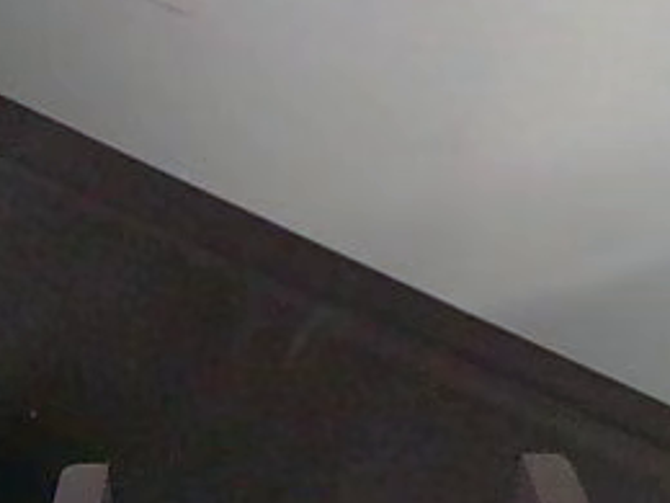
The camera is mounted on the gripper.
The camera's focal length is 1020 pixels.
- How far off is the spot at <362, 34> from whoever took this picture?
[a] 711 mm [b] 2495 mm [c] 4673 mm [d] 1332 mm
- [a]
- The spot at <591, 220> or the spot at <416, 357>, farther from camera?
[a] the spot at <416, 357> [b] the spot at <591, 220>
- [b]
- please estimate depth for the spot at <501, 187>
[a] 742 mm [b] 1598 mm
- [a]
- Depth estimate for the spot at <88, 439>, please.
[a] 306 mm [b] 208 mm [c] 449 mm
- [a]
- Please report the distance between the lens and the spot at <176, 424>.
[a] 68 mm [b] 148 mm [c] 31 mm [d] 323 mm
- [d]
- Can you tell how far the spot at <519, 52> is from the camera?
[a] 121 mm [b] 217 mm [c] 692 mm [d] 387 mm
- [c]
